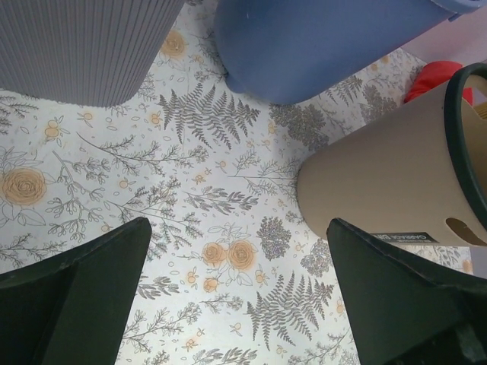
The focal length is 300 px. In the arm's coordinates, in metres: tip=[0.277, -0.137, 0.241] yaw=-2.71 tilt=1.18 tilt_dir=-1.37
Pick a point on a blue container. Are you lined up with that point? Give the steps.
Blue container: pixel (286, 49)
Where the gripper would land if it went straight down: (145, 245)
Error right in the image ≈ 0.112 m
Error up in the image ≈ 0.216 m
Image right, in the arm's axes = (cos(yaw), sin(yaw)) = (cos(-2.71), sin(-2.71)) = (-0.908, -0.418)
Image up, in the arm's axes = (-sin(yaw), cos(yaw)) = (0.418, -0.908)
Move = error right × image right + error up × image up = 0.112 × (-0.908, -0.418) + 0.216 × (0.418, -0.908) = (-0.011, -0.243) m
Target = tip + move = (0.277, -0.137) + (-0.011, -0.243) = (0.266, -0.380) m
Length of the move = √((-0.011)² + (-0.243)²) = 0.243 m
Lined up (within 0.02 m)? 0.243 ≥ 0.02, so no
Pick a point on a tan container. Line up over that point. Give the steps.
Tan container: pixel (405, 178)
Where the gripper would land if it went straight down: (145, 245)
Error right in the image ≈ 0.210 m
Error up in the image ≈ 0.062 m
Image right, in the arm's axes = (cos(yaw), sin(yaw)) = (cos(-2.71), sin(-2.71)) = (-0.908, -0.418)
Image up, in the arm's axes = (-sin(yaw), cos(yaw)) = (0.418, -0.908)
Move = error right × image right + error up × image up = 0.210 × (-0.908, -0.418) + 0.062 × (0.418, -0.908) = (-0.165, -0.144) m
Target = tip + move = (0.277, -0.137) + (-0.165, -0.144) = (0.112, -0.281) m
Length of the move = √((-0.165)² + (-0.144)²) = 0.219 m
Lined up before the move (within 0.02 m)? 0.219 ≥ 0.02, so no
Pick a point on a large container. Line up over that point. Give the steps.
Large container: pixel (87, 52)
Where the gripper would land if it went straight down: (145, 245)
Error right in the image ≈ -0.084 m
Error up in the image ≈ 0.153 m
Image right, in the arm's axes = (cos(yaw), sin(yaw)) = (cos(-2.71), sin(-2.71)) = (-0.908, -0.418)
Image up, in the arm's axes = (-sin(yaw), cos(yaw)) = (0.418, -0.908)
Move = error right × image right + error up × image up = -0.084 × (-0.908, -0.418) + 0.153 × (0.418, -0.908) = (0.140, -0.104) m
Target = tip + move = (0.277, -0.137) + (0.140, -0.104) = (0.417, -0.241) m
Length of the move = √(0.140² + (-0.104)²) = 0.174 m
Lined up before the move (within 0.02 m)? 0.174 ≥ 0.02, so no
